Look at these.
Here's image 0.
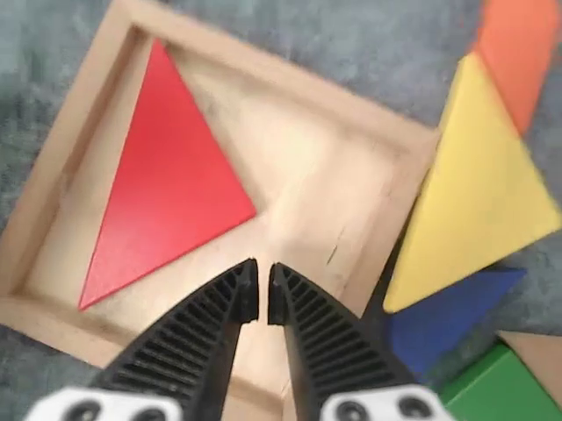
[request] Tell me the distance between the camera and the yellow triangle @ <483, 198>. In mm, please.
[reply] 139 millimeters
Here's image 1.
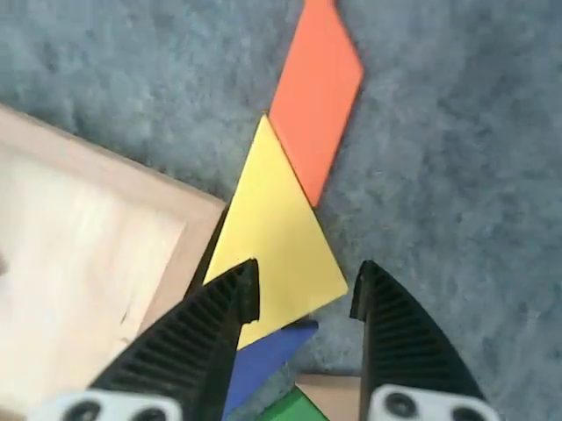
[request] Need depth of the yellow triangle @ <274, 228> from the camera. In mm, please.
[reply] 142 millimeters
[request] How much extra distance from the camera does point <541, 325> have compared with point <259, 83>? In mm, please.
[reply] 27 millimeters
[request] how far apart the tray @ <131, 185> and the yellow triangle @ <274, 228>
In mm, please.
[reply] 50 millimeters
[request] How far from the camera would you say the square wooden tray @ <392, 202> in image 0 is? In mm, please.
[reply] 141 millimeters
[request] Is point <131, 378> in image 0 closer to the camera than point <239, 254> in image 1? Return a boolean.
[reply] True
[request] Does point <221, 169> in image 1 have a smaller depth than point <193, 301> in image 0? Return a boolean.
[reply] False
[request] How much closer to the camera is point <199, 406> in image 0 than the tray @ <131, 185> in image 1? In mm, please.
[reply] 57 millimeters
